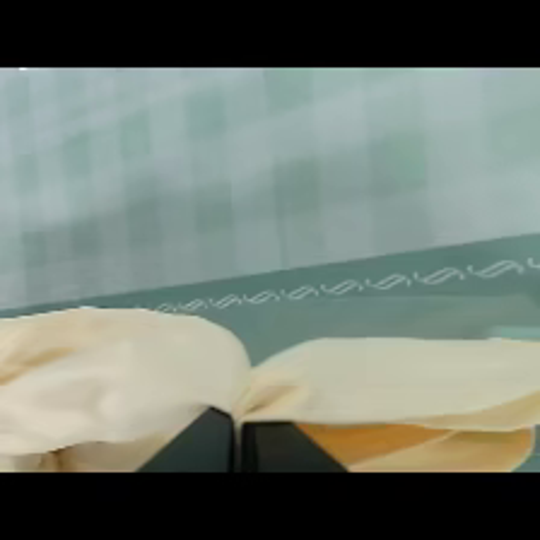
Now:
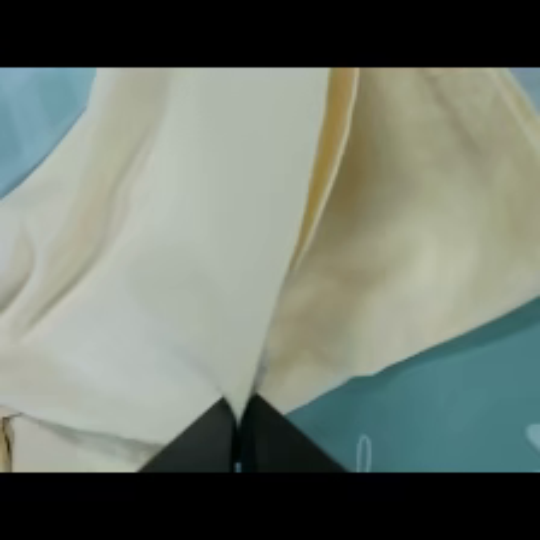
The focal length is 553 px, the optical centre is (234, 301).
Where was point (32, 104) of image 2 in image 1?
[175, 121]
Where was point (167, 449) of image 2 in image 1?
on the gripper
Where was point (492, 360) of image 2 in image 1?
out of view
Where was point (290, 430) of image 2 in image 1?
on the gripper
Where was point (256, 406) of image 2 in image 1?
on the gripper
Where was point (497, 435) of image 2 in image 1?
out of view
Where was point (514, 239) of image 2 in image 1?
out of view
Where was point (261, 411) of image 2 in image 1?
on the gripper
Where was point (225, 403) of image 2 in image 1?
on the gripper
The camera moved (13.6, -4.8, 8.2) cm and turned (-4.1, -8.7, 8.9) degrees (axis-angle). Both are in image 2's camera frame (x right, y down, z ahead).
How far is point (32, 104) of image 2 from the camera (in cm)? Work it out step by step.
In image 1: (175, 121)
Lens distortion: small
With the camera's turn undone = (175, 121) rotated by (4.1, 8.7, -8.9) degrees = (228, 83)
Disparity in x = 228 − 32 = 196 px
Pixels from centre = 228 − 234 = -6 px
Depth = (focal length × move right − pixels from centre × move ahead) ÷ disparity = (553 × 13.6 − (-6) × 8.2) ÷ 196 = (7520.8 − (-49.2)) ÷ 196 = 7570 ÷ 196 = 38.6 cm
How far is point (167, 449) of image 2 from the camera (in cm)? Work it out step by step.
In image 1: it moves with the camera, so can't triangulate
Depth by eye ≈ 14.3 cm
